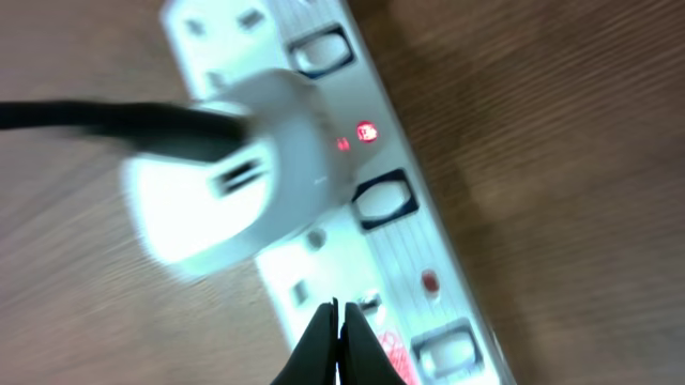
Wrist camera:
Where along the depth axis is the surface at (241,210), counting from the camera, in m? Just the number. 0.09
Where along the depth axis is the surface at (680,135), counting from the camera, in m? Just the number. 0.10
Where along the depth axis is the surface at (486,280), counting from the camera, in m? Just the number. 0.13
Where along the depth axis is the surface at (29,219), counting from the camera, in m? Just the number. 0.22
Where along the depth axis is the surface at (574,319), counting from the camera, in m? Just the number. 0.12
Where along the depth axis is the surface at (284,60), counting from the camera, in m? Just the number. 0.12
